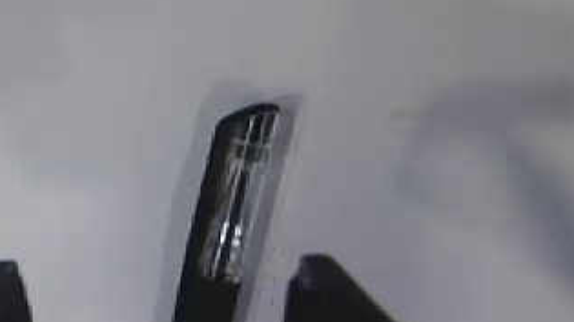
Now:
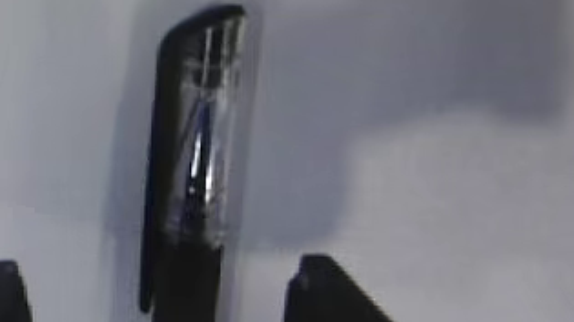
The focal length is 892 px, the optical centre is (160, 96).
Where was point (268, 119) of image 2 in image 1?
[288, 195]
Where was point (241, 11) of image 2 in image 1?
[277, 109]
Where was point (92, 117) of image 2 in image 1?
[160, 174]
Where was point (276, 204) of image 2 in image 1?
[286, 261]
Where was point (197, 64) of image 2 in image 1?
[240, 142]
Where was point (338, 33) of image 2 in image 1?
[346, 139]
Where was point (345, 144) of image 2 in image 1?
[343, 223]
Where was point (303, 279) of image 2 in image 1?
on the gripper
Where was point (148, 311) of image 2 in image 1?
out of view
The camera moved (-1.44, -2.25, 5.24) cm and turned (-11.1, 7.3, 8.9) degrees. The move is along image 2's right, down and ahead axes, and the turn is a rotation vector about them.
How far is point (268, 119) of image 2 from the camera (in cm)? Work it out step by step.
Same point in image 1: (288, 195)
Lens distortion: small
With the camera's turn undone = (288, 195) rotated by (11.1, -7.3, -8.9) degrees = (174, 10)
Disparity in y = 10 − 119 = -109 px
Pixels from centre = 10 − 96 = -86 px
Depth = (focal length × move down − pixels from centre × move ahead) / disparity = (892 × (-2.25) − (-86) × 5.24) / (-109) = (-2007 − (-450.64)) / (-109) = -1556.36 / (-109) = 14.3 cm
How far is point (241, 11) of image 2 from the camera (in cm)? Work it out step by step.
Same point in image 1: (277, 109)
Lens distortion: small
With the camera's turn undone = (277, 109) rotated by (11.1, -7.3, -8.9) degrees = (151, -74)
Disparity in x = 151 − 241 = -90 px
Pixels from centre = 151 − 160 = -9 px
Depth = (focal length × move right − pixels from centre × move ahead) / disparity = (892 × (-1.44) − (-9) × 5.24) / (-90) = (-1284.48 − (-47.16)) / (-90) = -1237.32 / (-90) = 13.7 cm
